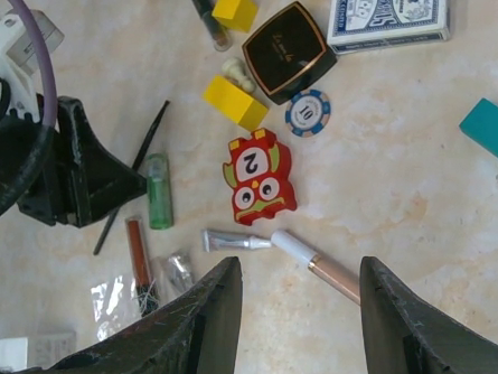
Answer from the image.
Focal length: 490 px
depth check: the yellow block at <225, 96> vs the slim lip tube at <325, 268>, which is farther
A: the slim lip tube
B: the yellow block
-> B
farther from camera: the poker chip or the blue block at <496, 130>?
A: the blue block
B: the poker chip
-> B
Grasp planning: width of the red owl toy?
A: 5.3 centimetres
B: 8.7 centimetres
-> A
